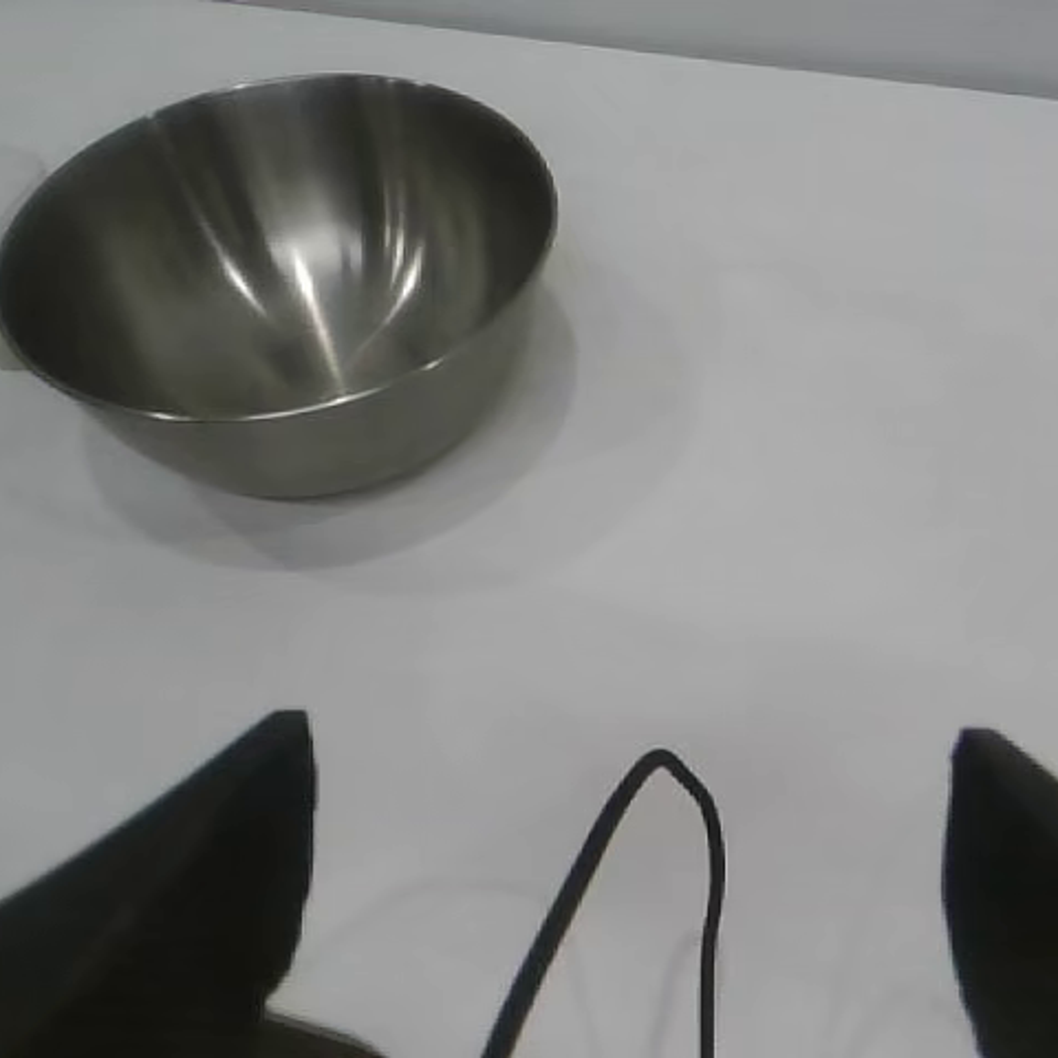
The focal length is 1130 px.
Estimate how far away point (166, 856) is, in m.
0.09
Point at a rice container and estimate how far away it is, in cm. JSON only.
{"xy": [272, 265], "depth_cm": 52.3}
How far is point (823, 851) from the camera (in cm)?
36.6
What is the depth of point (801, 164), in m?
0.63
